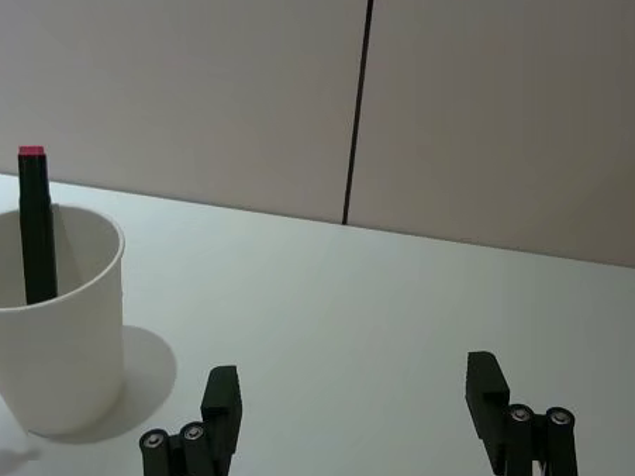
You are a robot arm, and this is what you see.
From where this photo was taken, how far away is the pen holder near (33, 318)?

26.3 cm.

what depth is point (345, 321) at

42.9 cm.

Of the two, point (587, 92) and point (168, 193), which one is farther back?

Point (168, 193).

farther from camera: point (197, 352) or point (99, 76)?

Point (99, 76).

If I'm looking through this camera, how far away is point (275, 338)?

41.1 cm.

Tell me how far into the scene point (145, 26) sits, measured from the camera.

44.3 cm.

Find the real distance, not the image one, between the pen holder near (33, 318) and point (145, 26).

27.5 cm.

